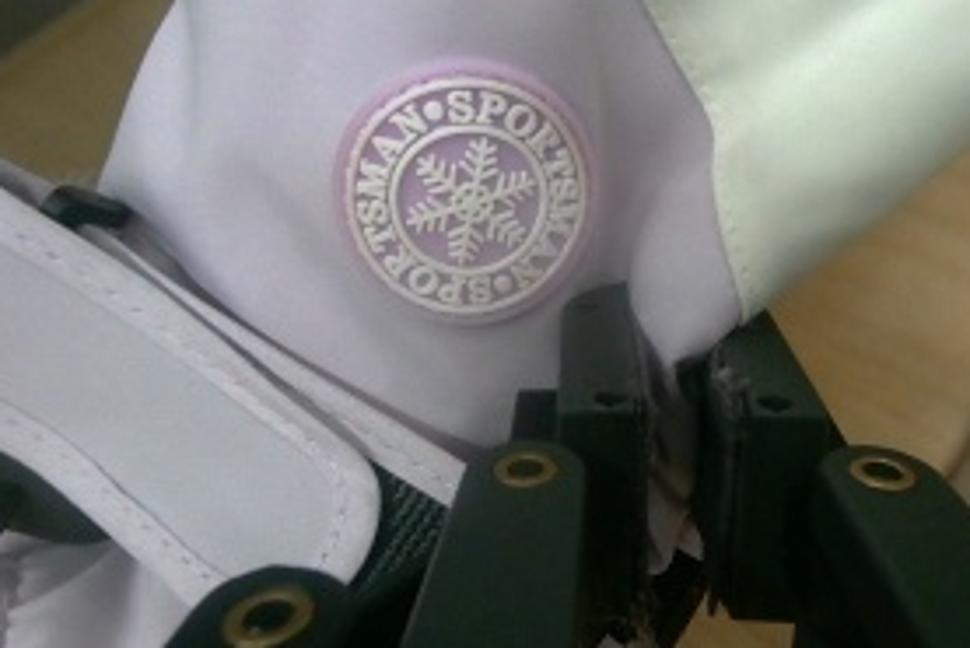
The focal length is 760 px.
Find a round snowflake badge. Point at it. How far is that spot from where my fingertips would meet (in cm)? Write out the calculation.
Where the fingertips would meet: at (643, 362), depth: about 11.2 cm
Round snowflake badge: at (467, 194), depth: about 8.9 cm
Ahead = object depth - fingertip depth = 8.9 - 11.2 = -2.3 cm
Right of the fingertips: about -2.2 cm
Down from the fingertips: about -2.1 cm
Distance = sqrt(ahead^2 + right^2 + down^2) = sqrt((-2.3)^2 + (-2.2)^2 + (-2.1)^2) = 3.8 cm
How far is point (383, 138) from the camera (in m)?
0.088
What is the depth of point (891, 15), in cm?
8.4
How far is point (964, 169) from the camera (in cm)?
21.9
